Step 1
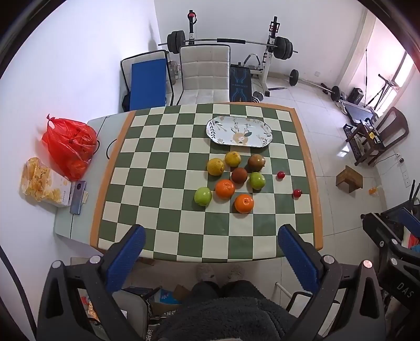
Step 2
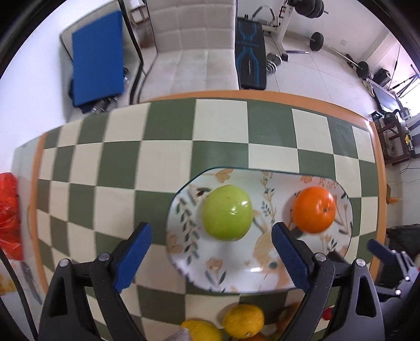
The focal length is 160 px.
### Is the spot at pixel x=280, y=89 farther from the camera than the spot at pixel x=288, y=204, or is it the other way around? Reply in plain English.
I'd go with the spot at pixel x=280, y=89.

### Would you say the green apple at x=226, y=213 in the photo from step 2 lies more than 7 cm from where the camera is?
Yes.

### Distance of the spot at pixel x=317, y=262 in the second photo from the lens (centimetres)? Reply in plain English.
6.1 cm, roughly.

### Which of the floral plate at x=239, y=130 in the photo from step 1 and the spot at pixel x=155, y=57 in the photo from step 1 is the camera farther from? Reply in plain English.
The spot at pixel x=155, y=57 in the photo from step 1 is further.

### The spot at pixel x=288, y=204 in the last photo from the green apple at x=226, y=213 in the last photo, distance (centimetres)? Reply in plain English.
Roughly 10.3 cm.

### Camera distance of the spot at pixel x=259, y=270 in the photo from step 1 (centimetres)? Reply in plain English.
Maybe 104.3 cm.

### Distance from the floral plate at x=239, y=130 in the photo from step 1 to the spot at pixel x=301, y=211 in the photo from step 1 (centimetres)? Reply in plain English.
It's about 41.1 cm.

